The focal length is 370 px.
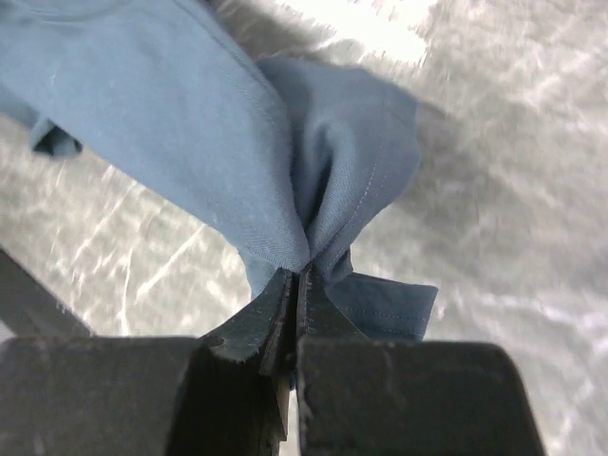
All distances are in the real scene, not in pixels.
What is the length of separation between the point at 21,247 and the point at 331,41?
465mm

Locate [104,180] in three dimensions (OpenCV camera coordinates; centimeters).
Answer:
(-20.1, -4.5, 35.8)

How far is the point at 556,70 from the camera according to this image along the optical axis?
18.6cm

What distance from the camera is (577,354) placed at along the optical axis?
0.216 meters

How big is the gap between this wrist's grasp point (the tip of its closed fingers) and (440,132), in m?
0.128

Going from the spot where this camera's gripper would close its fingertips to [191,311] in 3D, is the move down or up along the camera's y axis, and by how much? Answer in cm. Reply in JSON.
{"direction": "down", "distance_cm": 6.2}

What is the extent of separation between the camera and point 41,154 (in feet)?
1.286

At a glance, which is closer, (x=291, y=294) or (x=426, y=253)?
(x=291, y=294)

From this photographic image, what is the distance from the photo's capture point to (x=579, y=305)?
0.209m

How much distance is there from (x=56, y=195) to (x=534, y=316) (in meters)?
0.456

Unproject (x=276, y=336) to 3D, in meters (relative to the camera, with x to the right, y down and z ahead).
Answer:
(-0.007, 0.024, 0.081)

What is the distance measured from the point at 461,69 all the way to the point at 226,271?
0.230 m

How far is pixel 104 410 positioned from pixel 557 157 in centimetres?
22.7

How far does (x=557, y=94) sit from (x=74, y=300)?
504 mm

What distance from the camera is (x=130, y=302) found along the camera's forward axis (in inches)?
15.41

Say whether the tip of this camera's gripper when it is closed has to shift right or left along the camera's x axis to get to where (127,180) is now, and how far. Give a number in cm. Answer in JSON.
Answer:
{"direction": "left", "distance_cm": 16.5}

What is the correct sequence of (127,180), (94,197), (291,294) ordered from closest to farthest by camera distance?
(291,294) < (127,180) < (94,197)

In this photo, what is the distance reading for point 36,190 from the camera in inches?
16.31

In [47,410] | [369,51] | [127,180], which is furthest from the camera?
[127,180]

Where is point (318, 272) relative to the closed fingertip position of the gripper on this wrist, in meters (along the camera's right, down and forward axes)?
(0.008, -0.001, -0.006)

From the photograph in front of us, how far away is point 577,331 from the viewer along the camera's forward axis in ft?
0.699

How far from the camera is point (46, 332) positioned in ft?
1.569

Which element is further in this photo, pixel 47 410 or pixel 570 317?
pixel 570 317

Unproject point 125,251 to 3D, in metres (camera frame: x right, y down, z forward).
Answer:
(-0.186, 0.025, 0.373)

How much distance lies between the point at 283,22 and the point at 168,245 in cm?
21.4

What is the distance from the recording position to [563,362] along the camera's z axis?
22.1 centimetres

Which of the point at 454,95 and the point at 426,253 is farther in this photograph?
the point at 426,253
